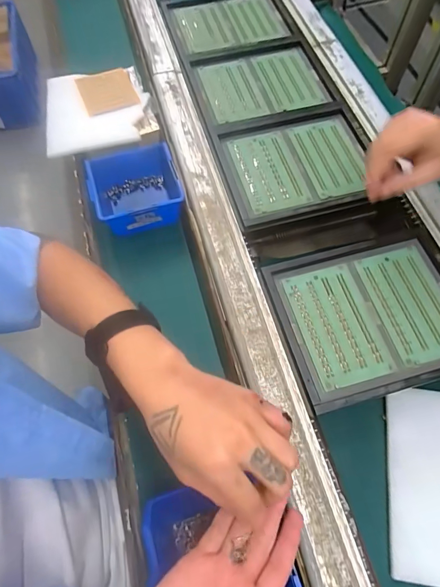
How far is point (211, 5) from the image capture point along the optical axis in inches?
27.40

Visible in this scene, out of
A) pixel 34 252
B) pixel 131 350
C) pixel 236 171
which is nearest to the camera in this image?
pixel 131 350

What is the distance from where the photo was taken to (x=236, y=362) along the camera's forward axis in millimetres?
417

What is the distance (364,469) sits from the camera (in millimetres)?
464

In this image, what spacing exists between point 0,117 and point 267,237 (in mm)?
1420

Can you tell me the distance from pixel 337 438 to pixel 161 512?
23.4 centimetres

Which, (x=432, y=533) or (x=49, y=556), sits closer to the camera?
(x=49, y=556)

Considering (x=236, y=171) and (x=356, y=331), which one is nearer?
(x=356, y=331)

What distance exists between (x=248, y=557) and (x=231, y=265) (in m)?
0.290

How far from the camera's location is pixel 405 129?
0.379 meters

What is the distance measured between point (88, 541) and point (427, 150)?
538 millimetres

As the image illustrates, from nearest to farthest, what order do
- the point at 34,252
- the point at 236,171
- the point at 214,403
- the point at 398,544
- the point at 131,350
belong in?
the point at 214,403
the point at 131,350
the point at 34,252
the point at 398,544
the point at 236,171

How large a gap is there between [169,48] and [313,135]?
1.002 ft

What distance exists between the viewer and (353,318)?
436 mm

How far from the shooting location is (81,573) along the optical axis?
37.2 cm

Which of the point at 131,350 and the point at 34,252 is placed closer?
the point at 131,350

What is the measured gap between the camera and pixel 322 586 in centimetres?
31.7

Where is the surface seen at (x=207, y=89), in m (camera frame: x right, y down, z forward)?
(-0.020, -0.330, 0.606)

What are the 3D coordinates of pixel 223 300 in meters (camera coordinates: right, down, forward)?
(0.004, 0.008, 0.440)

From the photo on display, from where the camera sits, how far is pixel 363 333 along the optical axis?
0.427 metres

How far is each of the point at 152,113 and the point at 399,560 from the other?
705 mm

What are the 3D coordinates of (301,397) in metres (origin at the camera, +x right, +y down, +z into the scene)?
(0.086, 0.109, 0.393)

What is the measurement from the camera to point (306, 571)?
324 mm
